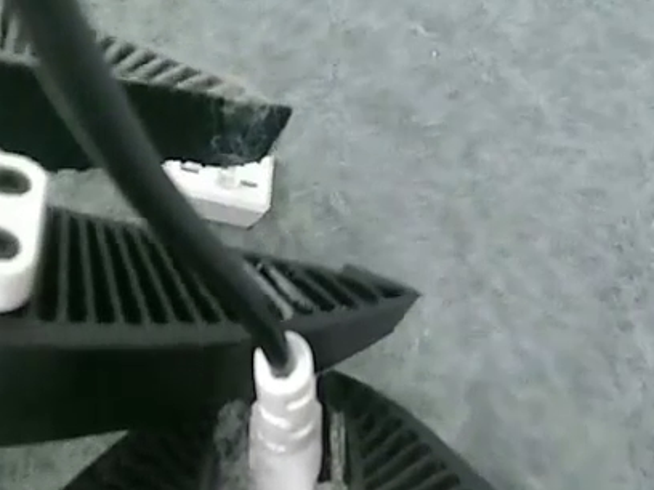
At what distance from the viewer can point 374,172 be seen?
0.971ft

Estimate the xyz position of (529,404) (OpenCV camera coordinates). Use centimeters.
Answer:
(8.0, 6.3, 28.2)

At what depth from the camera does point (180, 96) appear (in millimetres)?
145

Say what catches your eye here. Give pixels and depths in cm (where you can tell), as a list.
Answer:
- black cable (103, 93)
- white two-prong plug (282, 487): 11.4 cm

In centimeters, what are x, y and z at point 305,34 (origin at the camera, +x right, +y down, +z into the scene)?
(-0.9, -8.8, 30.7)

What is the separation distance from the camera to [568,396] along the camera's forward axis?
0.29 meters

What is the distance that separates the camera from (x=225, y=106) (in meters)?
0.15

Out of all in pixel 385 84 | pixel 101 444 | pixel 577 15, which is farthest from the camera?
pixel 577 15

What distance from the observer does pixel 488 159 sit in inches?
12.31

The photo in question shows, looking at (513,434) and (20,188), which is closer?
(20,188)

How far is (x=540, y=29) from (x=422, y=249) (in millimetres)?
131

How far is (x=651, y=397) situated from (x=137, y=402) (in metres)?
0.26

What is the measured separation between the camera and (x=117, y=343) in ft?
0.30

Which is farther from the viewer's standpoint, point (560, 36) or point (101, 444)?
point (560, 36)

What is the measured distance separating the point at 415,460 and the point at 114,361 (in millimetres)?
46

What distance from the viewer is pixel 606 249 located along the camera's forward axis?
1.031 ft

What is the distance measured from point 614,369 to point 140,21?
23.8cm

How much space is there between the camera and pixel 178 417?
104 millimetres
